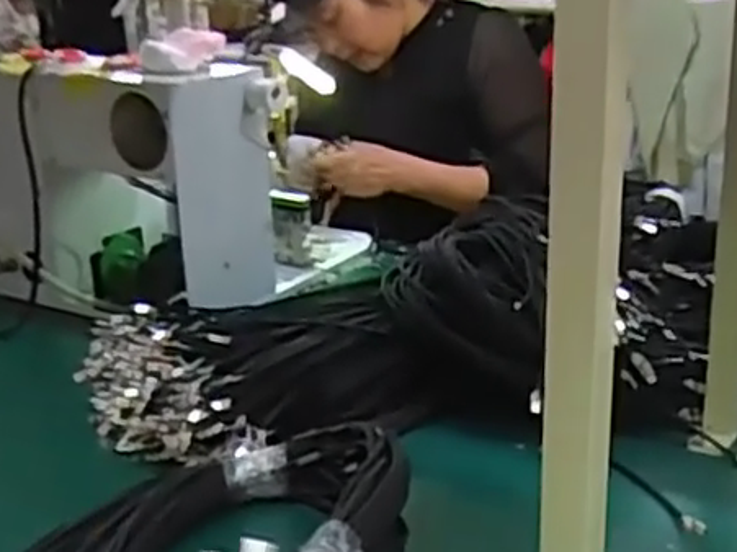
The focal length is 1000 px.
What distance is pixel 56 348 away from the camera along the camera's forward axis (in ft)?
4.047

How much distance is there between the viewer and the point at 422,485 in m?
0.841

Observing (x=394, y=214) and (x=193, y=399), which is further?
(x=394, y=214)

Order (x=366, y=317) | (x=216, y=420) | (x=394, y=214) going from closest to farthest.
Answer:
(x=216, y=420) < (x=366, y=317) < (x=394, y=214)

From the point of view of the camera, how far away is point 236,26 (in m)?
1.376

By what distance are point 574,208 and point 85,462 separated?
91.8 centimetres

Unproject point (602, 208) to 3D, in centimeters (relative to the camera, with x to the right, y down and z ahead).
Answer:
(12.2, -3.5, 51.9)

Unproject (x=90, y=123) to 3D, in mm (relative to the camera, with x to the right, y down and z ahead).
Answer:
(-321, -177, 1179)

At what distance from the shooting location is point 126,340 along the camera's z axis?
37.94 inches

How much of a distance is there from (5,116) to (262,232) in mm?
333

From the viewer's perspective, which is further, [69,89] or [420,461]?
[69,89]

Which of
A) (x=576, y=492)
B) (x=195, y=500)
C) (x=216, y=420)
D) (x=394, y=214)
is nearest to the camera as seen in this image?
(x=576, y=492)

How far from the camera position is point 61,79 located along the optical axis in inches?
44.44

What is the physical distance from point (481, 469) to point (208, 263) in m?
0.412

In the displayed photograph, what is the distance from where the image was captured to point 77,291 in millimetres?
1213

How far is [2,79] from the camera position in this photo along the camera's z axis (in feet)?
3.912

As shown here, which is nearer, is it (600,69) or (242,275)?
(600,69)

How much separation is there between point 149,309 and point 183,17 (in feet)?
1.263

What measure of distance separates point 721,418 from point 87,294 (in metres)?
0.739

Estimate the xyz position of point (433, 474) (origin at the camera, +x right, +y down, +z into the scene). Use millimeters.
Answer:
(56, 169, 852)

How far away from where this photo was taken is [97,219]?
1.215 m

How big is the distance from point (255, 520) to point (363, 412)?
15.3 cm

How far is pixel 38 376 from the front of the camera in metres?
1.248
